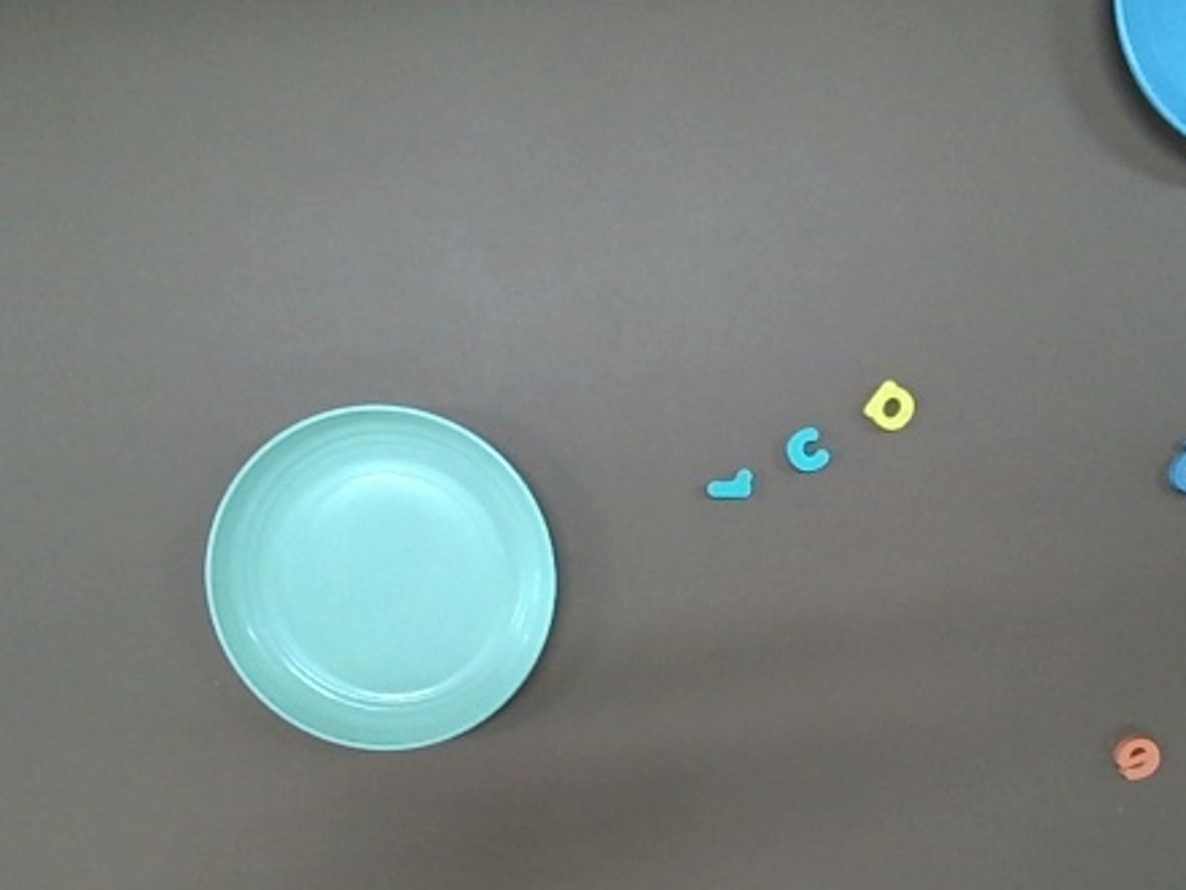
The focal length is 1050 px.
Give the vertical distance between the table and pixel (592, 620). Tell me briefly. It's 0 millimetres up.
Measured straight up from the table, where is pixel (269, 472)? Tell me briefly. It's 16 millimetres up.
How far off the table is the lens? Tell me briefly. It's 611 millimetres up.
